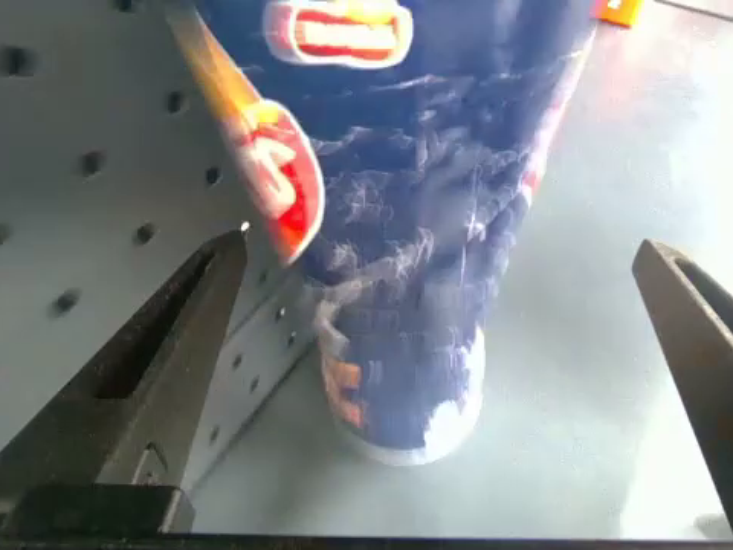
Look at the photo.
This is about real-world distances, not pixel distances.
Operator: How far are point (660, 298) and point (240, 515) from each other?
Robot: 0.167 m.
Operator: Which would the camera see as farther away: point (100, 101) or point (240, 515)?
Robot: Point (240, 515).
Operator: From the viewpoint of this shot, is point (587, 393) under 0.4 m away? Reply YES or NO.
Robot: YES.
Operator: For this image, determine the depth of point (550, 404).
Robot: 0.223 m.
